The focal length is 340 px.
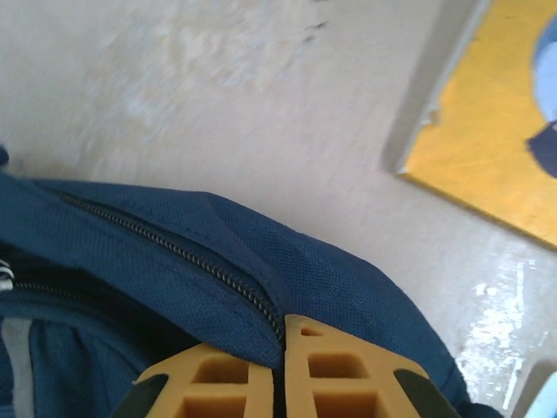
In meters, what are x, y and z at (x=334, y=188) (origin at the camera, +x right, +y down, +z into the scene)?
(0.032, -0.010, 0.180)

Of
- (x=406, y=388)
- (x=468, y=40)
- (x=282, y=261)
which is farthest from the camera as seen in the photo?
(x=468, y=40)

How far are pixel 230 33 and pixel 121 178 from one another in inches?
4.00

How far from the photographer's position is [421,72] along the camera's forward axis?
0.176m

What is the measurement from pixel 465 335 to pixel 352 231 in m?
0.078

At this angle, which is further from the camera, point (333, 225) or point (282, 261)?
point (333, 225)

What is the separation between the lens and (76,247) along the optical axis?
3.22 inches

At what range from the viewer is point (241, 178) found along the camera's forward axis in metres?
0.185

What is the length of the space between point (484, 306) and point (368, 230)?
69 millimetres

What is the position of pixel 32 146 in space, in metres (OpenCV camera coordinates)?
(-0.143, -0.035, 0.197)

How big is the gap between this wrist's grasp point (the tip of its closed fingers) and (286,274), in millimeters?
19

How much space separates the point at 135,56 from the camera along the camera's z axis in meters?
0.192

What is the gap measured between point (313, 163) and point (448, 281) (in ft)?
0.303

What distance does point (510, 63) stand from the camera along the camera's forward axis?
0.155 m

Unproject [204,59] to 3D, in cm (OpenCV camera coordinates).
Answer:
(-3.9, -8.2, 18.8)

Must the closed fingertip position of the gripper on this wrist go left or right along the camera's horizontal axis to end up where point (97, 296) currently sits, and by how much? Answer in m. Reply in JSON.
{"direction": "left", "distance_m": 0.054}

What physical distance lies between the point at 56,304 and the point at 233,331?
6.2cm

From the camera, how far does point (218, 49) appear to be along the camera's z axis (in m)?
0.187

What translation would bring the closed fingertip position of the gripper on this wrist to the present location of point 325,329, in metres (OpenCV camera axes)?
(0.011, -0.005, -0.014)

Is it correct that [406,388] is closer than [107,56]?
Yes

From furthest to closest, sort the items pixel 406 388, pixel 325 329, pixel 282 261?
pixel 282 261 → pixel 325 329 → pixel 406 388

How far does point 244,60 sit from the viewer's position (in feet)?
0.610

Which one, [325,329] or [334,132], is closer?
[325,329]

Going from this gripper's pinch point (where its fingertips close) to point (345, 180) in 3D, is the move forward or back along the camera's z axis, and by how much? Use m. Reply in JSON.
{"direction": "forward", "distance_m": 0.085}

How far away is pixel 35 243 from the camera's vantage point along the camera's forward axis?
0.086m

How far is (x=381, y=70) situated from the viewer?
0.178 meters
